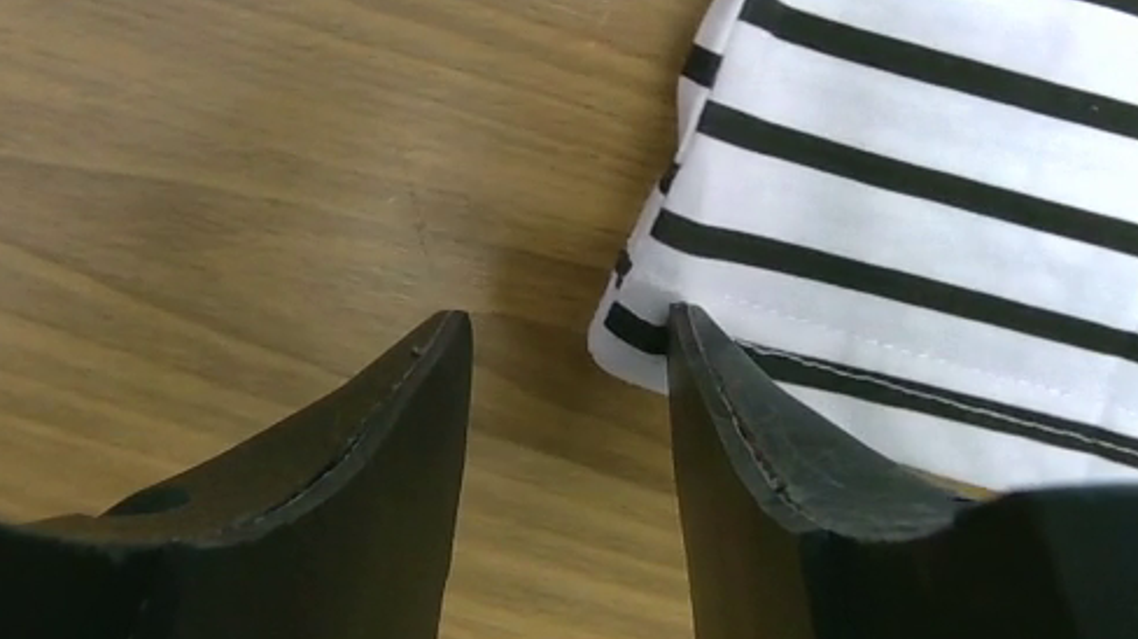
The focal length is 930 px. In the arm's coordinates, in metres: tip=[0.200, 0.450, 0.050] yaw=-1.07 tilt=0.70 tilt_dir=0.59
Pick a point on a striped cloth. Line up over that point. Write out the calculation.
Striped cloth: at (1001, 185)
Going straight down, the gripper lands at: (578, 302)
Gap right in the image ≈ 0.073 m
Gap up in the image ≈ 0.021 m
Image right, in the arm's axes = (cos(yaw), sin(yaw)) = (cos(-1.07), sin(-1.07)) = (0.480, -0.877)
Image up, in the arm's axes = (-sin(yaw), cos(yaw)) = (0.877, 0.480)
Move = gap right × image right + gap up × image up = 0.073 × (0.480, -0.877) + 0.021 × (0.877, 0.480) = (0.053, -0.054) m
Goal = tip + move = (0.200, 0.450) + (0.053, -0.054) = (0.253, 0.396) m
Length of the move = √(0.053² + (-0.054)²) = 0.076 m
Lined up before moving (within 0.02 m)? 0.076 ≥ 0.02, so no
